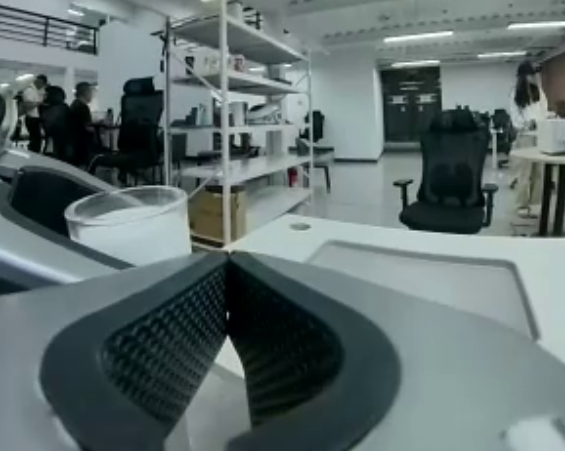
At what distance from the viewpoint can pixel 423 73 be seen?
4.797 meters

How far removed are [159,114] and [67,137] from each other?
2.919ft

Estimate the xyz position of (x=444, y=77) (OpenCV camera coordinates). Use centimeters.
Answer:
(306.9, -246.5, 467.6)

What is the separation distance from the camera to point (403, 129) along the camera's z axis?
5.279m

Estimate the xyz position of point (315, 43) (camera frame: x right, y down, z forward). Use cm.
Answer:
(64.6, -295.5, 429.9)

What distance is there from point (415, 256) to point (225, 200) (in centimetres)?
137.5

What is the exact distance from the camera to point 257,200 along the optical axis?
2.802 m

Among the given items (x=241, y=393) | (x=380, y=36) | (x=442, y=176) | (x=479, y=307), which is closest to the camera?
(x=241, y=393)

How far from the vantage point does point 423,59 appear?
14.895 ft

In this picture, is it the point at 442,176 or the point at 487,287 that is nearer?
the point at 487,287

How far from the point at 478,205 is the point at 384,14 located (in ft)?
11.449

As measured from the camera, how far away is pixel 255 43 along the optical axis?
2067mm

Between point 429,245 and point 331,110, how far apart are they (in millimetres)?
4878

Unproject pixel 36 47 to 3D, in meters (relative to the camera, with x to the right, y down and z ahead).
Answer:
(-5.115, -3.303, 4.041)

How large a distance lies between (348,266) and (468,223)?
50.35 inches

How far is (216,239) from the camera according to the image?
1907 mm

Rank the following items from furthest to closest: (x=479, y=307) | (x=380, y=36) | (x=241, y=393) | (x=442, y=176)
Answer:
(x=380, y=36) → (x=442, y=176) → (x=479, y=307) → (x=241, y=393)

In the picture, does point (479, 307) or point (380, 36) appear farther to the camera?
point (380, 36)

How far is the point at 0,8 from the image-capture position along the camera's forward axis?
9.970 ft

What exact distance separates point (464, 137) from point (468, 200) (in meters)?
0.371

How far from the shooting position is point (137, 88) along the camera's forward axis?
1.904 metres

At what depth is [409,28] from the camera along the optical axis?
13.098 feet

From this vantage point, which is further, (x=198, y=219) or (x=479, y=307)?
(x=198, y=219)
